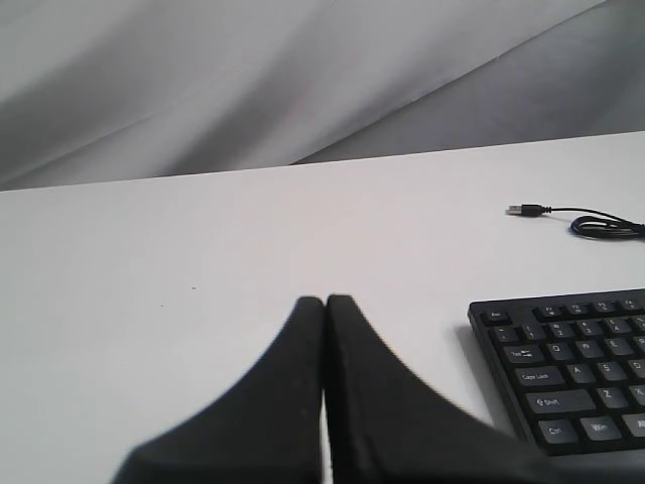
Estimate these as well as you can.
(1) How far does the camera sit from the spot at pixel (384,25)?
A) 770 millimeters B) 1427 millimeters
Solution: A
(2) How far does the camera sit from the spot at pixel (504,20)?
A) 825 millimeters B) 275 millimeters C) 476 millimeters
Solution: A
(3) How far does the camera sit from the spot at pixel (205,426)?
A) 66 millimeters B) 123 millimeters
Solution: A
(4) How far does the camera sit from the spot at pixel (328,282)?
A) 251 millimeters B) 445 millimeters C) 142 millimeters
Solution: B
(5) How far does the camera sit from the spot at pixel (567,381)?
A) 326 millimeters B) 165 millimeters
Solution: A
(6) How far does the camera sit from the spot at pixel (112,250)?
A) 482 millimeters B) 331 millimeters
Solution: A
